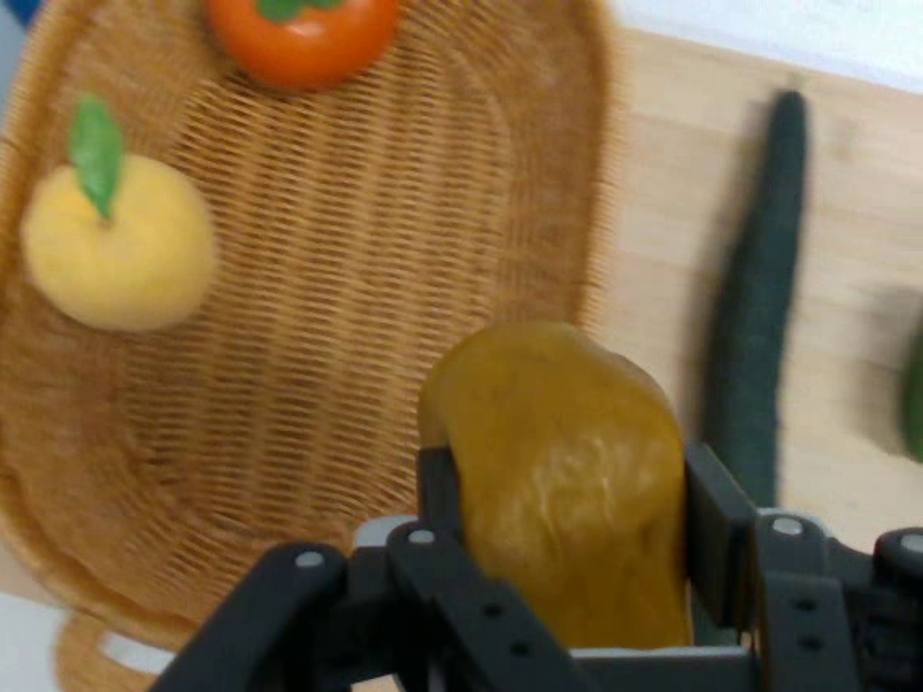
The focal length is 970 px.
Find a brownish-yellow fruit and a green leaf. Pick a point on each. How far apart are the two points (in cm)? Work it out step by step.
Brownish-yellow fruit: at (562, 436), depth ≈ 17.1 cm
Green leaf: at (96, 136), depth ≈ 41.2 cm
Difference in the image plane ≈ 19.4 cm
Depth difference = 41.2 - 17.1 = 24.1 cm
Total distance = sqrt(difference in the image plane^2 + depth difference^2) = sqrt(19.4^2 + 24.1^2) = 30.9 cm
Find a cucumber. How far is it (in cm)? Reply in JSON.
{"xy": [752, 307], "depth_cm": 44.1}
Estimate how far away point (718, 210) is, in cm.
47.0
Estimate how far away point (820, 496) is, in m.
0.440
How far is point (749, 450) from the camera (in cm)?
41.7
